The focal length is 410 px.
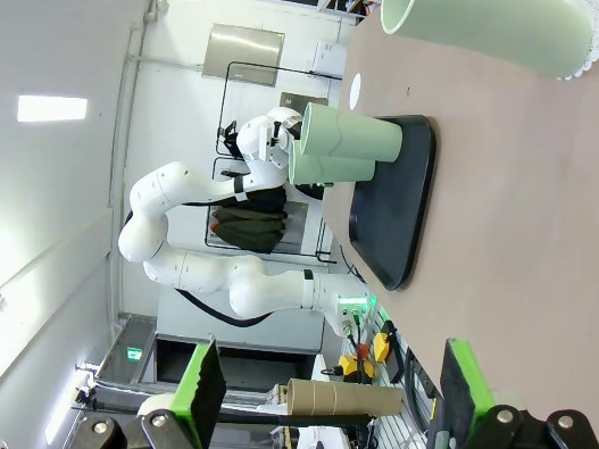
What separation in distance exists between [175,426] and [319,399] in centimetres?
77.0

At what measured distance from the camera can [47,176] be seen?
8.566 feet

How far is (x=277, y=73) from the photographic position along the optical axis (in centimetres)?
422.4

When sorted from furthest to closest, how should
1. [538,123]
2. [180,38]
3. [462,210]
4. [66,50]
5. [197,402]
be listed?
[180,38] → [66,50] → [462,210] → [538,123] → [197,402]

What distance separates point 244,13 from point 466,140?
168.68 inches

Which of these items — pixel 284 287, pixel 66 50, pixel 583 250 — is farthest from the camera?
pixel 66 50

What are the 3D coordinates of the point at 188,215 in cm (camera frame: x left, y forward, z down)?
(122.7, 443.9, -10.3)

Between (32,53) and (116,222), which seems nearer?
(32,53)

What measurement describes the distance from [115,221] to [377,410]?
394.8 centimetres

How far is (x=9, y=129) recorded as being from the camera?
203.1 cm

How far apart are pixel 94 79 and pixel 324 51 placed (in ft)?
7.72

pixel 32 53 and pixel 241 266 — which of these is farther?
pixel 32 53

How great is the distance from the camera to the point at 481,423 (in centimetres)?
9.7

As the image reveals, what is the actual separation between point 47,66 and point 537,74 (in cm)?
292.8

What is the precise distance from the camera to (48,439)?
8.639 ft

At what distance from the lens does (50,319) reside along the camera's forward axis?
111.56 inches

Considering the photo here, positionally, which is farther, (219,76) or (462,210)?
(219,76)

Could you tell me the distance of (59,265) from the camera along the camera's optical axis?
2.92 meters

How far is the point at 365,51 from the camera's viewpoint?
0.97 metres

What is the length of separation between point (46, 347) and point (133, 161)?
7.234 feet

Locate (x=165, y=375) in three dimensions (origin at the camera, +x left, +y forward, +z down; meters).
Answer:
(1.779, 4.980, 1.963)

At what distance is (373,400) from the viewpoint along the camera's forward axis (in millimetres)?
833

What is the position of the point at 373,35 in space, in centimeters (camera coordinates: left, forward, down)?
(-17.3, 91.4, -45.6)
